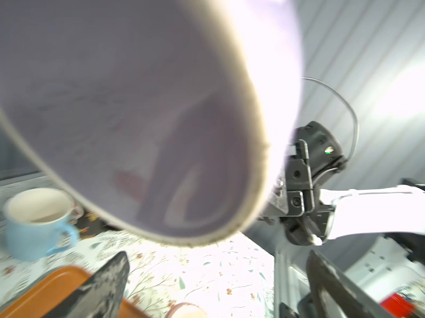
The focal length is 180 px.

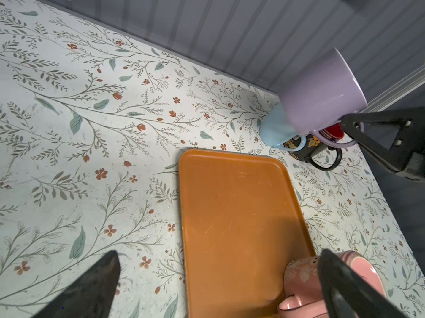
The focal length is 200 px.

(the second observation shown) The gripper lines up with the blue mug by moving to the right.
